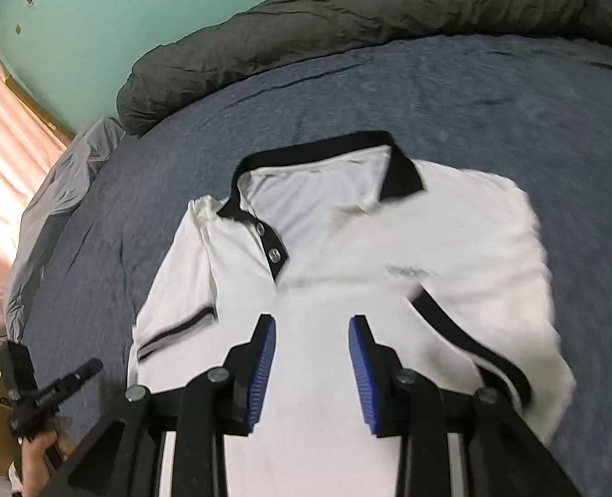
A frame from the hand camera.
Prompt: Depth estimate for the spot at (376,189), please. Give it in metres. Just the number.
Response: 0.294

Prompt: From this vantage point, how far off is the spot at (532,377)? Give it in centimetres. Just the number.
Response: 14.1

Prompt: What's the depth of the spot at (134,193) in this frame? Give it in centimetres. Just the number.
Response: 60.9

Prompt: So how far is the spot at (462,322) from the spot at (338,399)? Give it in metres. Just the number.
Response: 0.119

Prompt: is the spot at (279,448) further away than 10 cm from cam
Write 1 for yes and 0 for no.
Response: 1

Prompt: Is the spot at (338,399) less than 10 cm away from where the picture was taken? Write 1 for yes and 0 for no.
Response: 0

